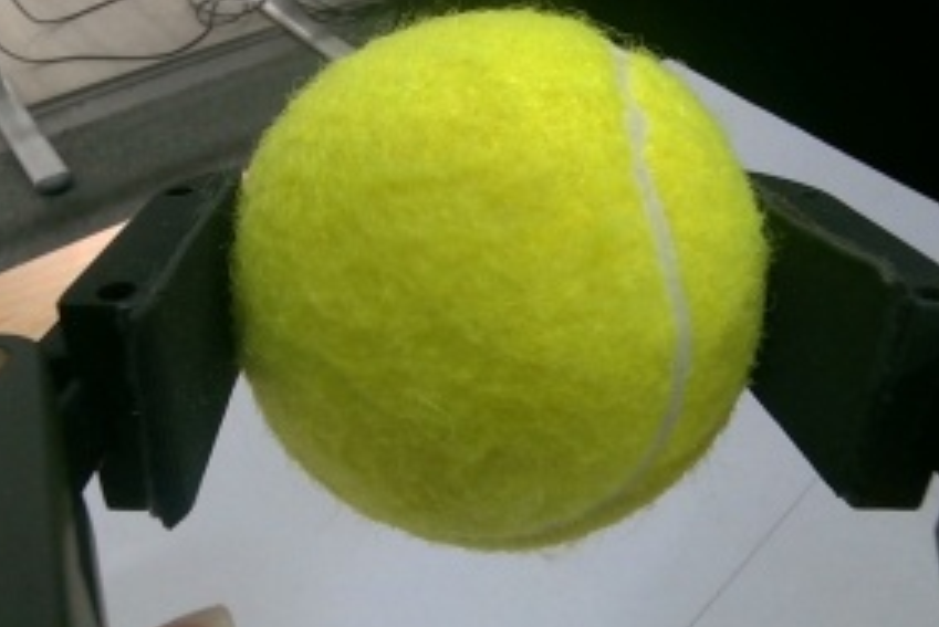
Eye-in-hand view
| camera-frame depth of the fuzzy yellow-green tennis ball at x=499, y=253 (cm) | 7.6 |
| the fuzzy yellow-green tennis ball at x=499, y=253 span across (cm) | 6.6 |
